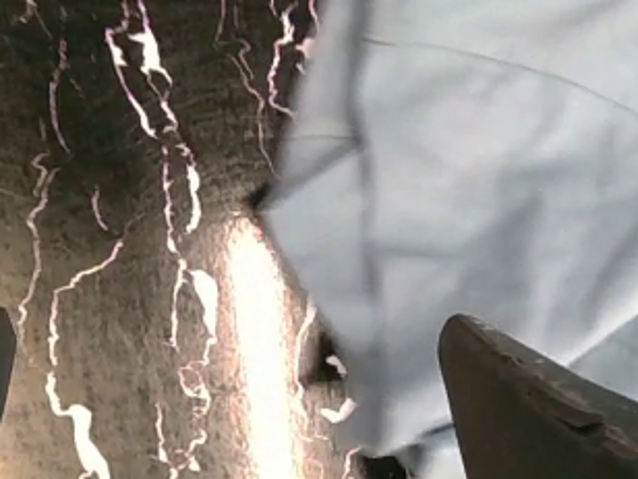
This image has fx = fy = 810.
As the crow flies, the surface at column 156, row 150 to the surface at column 491, row 46 is 5.7 in.
From where the picture was taken, the surface at column 491, row 46 is about 13.4 in away.
The camera is separated from the surface at column 535, row 129 by 13.9 in.
